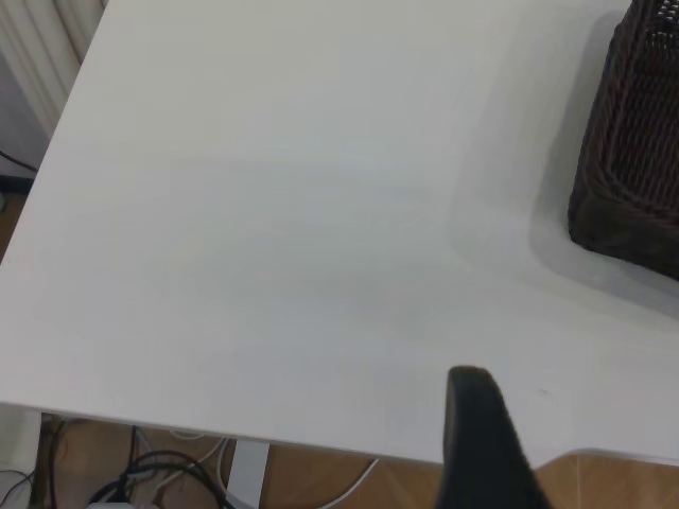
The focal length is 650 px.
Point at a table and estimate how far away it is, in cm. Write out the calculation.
Pixel: (266, 213)
Edge pixels: (15, 232), (566, 232)
Size in the image = 566 - 15 = 551 px
Physical size ~ 44.7 cm
Depth = focal length * physical size / size in the image = 650 * 44.7 / 551 = 52.7 cm
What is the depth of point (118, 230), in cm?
52.7
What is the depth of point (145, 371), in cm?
47.5
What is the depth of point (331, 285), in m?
0.513
